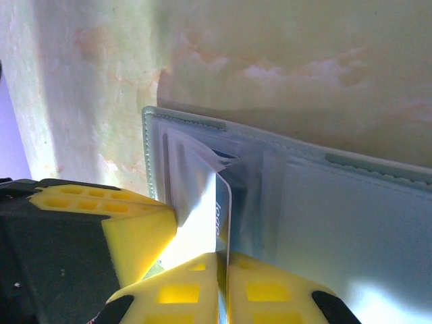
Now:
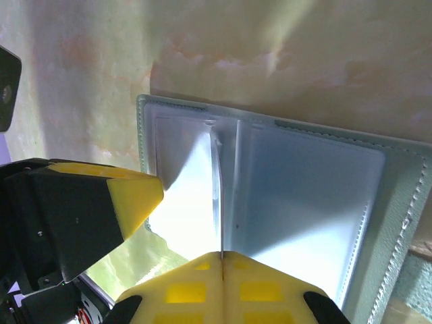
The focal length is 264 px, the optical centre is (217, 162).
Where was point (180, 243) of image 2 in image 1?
hidden
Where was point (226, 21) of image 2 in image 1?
[263, 11]
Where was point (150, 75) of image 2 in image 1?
[159, 80]
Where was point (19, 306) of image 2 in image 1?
hidden
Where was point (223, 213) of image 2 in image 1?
hidden
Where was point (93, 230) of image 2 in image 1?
[78, 285]
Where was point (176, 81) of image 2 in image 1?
[191, 90]
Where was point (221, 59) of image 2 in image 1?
[252, 64]
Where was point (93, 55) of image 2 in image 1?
[97, 52]
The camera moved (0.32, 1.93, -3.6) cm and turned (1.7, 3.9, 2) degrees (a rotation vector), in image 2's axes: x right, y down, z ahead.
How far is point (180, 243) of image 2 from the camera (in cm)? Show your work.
In image 1: hidden, so can't triangulate
Depth by eye ~ 18.8 cm
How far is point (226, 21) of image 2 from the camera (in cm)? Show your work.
In image 1: (263, 11)
Lens distortion: small
Without the rotation = (263, 11) rotated by (-1.7, -3.9, -2) degrees = (239, 21)
Disparity in x = 239 - 226 = 13 px
Pixels from centre = 239 - 217 = 22 px
Depth = (focal length * move right - pixels from centre * move ahead) / disparity = (264 * 0.32 - 22 * (-3.6)) / 13 = (84.48 - (-79.2)) / 13 = 163.68 / 13 = 12.6 cm
